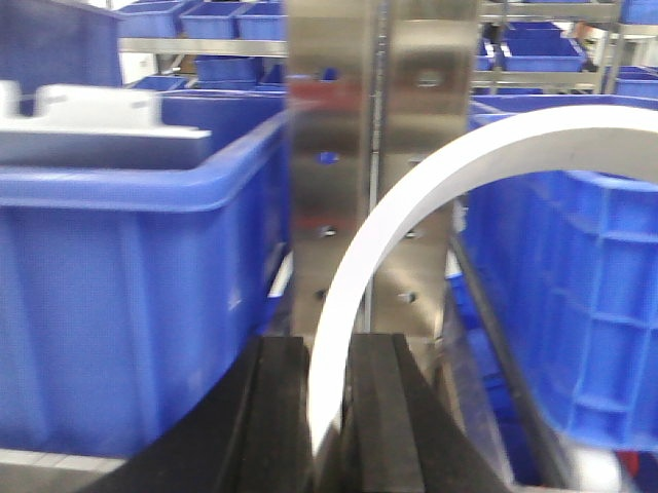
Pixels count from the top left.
Camera distance of pixel x=301, y=329, in centimetres? Number only.
35.8
Distance from pixel x=329, y=278 to pixel x=301, y=329, in centimetres? Number only.
4.9
Tell me the distance from the viewpoint to the white curved PVC pipe located at x=411, y=196. Measure in centimetres. Number only.
10.9
How far is pixel x=329, y=278 from where the picture was taken, in centimetres? Number only.
33.3
Can you tell if pixel x=312, y=473 is more than 12 cm away from the camera?
nope
